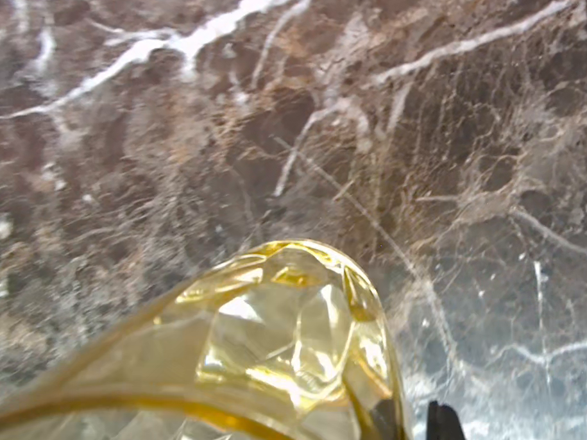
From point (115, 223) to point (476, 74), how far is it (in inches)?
8.07

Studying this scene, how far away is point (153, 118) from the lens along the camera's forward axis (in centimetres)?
24.3

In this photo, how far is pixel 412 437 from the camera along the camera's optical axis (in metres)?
0.079

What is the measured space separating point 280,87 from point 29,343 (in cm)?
22.7

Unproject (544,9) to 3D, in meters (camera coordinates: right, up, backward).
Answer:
(0.092, 0.073, -0.138)

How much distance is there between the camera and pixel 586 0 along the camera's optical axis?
0.130 m

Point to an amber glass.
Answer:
(260,359)

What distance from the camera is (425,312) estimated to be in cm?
18.1

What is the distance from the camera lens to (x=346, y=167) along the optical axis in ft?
0.625

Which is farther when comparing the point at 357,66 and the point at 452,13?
the point at 357,66

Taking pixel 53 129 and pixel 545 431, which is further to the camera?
pixel 53 129

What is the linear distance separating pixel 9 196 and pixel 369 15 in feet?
0.802

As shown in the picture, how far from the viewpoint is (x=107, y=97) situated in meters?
0.257

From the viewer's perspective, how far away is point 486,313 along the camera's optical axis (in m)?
0.167

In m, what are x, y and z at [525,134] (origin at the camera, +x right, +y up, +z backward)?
(0.088, 0.030, -0.148)

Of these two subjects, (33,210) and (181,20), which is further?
(33,210)

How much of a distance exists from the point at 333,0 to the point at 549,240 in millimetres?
130

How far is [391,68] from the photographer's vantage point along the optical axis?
173mm
